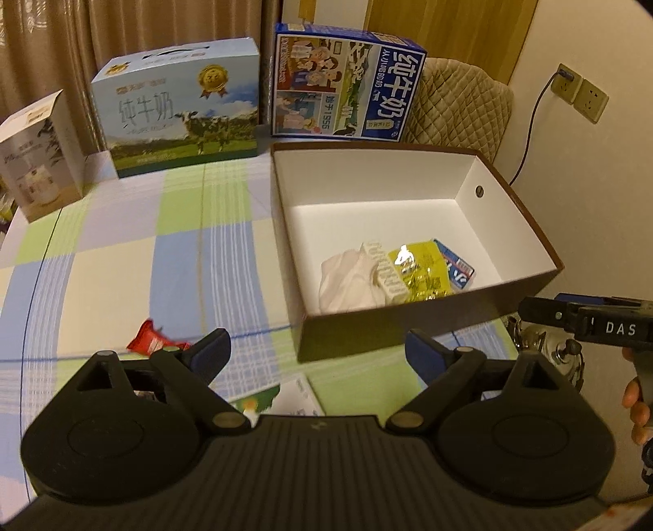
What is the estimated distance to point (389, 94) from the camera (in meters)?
0.522

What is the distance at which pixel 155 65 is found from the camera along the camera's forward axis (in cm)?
33.4

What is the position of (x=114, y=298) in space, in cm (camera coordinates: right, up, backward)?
(-27.0, -4.9, -33.1)

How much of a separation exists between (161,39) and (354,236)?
1276mm

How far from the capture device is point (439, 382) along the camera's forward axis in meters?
0.076

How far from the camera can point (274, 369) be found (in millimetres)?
314

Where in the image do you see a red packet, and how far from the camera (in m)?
(153, 341), 0.287 m

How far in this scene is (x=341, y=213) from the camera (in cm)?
46.6

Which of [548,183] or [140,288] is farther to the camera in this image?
[548,183]

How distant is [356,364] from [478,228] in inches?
12.75

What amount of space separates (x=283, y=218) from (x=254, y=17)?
118.8cm

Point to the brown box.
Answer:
(408, 327)

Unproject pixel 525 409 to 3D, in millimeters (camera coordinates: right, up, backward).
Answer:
(50, -36, -55)

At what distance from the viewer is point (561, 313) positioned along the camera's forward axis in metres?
0.160

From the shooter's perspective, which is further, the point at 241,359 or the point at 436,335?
the point at 436,335

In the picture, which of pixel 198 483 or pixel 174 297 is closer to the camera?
pixel 198 483

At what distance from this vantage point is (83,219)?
396mm

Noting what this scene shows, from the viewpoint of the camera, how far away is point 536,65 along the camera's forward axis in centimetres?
55.7

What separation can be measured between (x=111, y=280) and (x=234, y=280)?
0.587 feet
